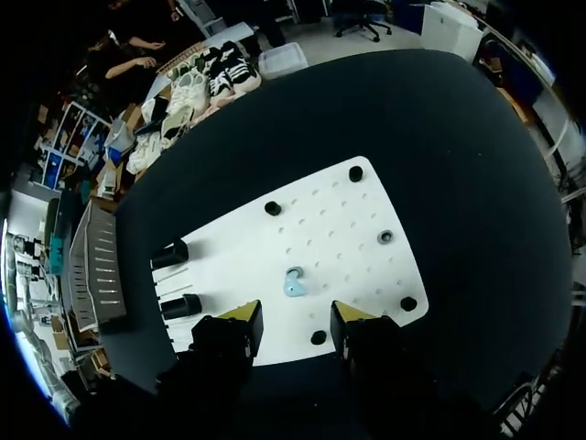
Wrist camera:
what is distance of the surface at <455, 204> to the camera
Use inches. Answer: Around 5.7 in.
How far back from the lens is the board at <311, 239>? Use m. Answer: That's 0.166 m.
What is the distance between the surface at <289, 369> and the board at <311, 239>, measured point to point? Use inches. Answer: 5.3 in
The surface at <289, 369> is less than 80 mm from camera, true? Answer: No.
